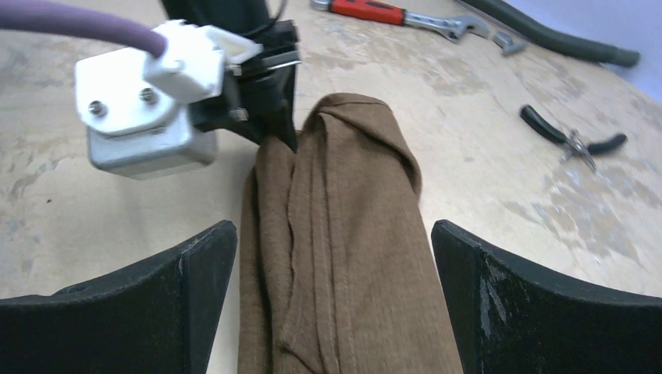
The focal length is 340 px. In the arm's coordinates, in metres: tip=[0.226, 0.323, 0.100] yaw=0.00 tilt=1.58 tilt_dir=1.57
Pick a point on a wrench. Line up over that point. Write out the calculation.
Wrench: pixel (444, 23)
Spot straight below the gripper: (319, 293)
Error right in the picture ~ 0.161 m
Error up in the picture ~ 0.394 m
Picture right, in the arm's axes = (cos(yaw), sin(yaw)) = (cos(0.00), sin(0.00)) = (1.000, 0.000)
Picture up, in the arm's axes = (-sin(yaw), cos(yaw)) = (0.000, 1.000)
Move = error right * picture right + error up * picture up = 0.161 * (1.000, 0.000) + 0.394 * (0.000, 1.000) = (0.161, 0.394) m
Target = tip + move = (0.226, 0.323) + (0.161, 0.394) = (0.387, 0.717) m
Distance to move = sqrt(0.161**2 + 0.394**2) = 0.426 m
Lined up to begin with (within 0.02 m)? 0.426 >= 0.02, so no
